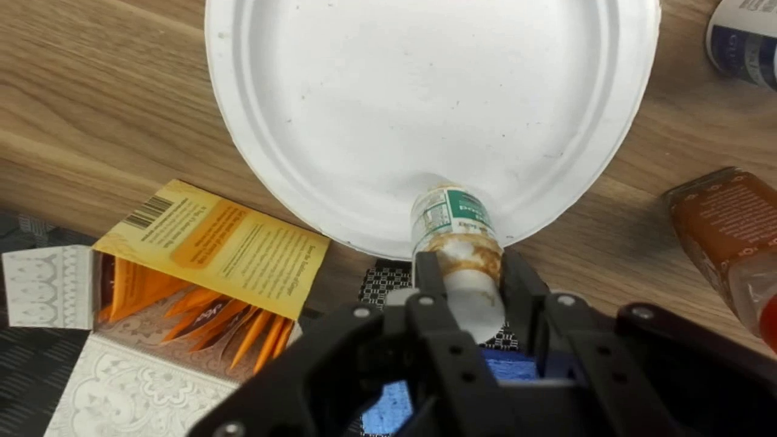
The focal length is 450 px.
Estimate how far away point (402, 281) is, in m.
0.274
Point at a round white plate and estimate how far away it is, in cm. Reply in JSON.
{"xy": [390, 96], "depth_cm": 24.7}
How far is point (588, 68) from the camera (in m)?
0.220
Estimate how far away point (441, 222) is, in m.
0.194
